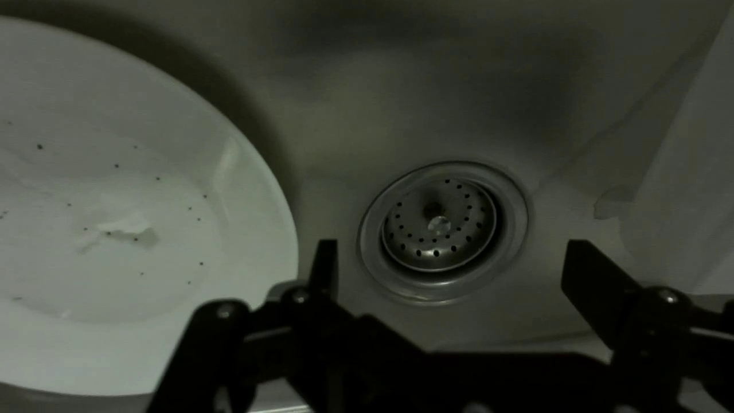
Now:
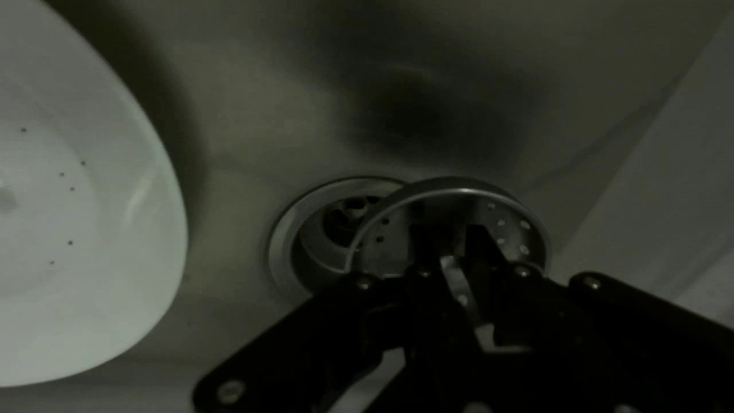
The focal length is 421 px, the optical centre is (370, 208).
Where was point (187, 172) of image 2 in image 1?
[284, 188]
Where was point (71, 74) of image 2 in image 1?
[194, 126]
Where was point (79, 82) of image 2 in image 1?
[200, 131]
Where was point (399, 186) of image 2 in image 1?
[466, 166]
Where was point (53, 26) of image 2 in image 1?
[178, 92]
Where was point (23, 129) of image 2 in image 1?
[157, 178]
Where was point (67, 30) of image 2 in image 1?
[189, 93]
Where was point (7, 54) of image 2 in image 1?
[144, 121]
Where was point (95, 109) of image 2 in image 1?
[213, 150]
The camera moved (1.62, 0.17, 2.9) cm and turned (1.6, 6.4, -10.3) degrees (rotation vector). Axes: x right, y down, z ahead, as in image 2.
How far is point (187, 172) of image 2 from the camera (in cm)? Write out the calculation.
Same point in image 1: (284, 188)
Lens distortion: small
With the camera's turn undone = (284, 188) rotated by (-1.6, -6.4, 10.3) degrees = (238, 180)
Shift in x = 238 - 187 = 51 px
Pixels from centre = 238 - 370 = -132 px
Depth = (focal length * move right - pixels from centre * move ahead) / shift = (421 * 1.62 - (-132) * 2.9) / 51 = (682.02 - (-382.8)) / 51 = 1064.82 / 51 = 20.9 cm
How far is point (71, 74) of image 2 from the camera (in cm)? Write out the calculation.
Same point in image 1: (194, 126)
Lens distortion: small
With the camera's turn undone = (194, 126) rotated by (-1.6, -6.4, 10.3) degrees = (155, 98)
Shift in x = 155 - 71 = 84 px
Pixels from centre = 155 - 370 = -215 px
Depth = (focal length * move right - pixels from centre * move ahead) / shift = (421 * 1.62 - (-215) * 2.9) / 84 = (682.02 - (-623.5)) / 84 = 1305.52 / 84 = 15.5 cm
